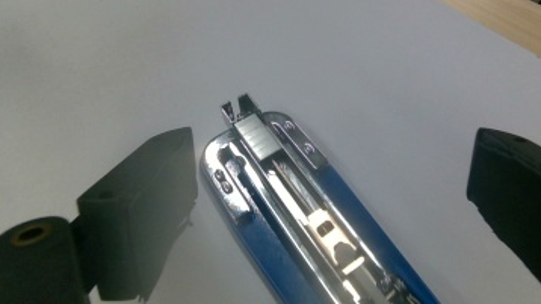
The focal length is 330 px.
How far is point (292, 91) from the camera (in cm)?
21.2
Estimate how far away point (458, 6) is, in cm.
30.2
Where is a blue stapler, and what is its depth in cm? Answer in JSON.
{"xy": [321, 250], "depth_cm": 12.2}
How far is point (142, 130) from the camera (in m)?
0.194
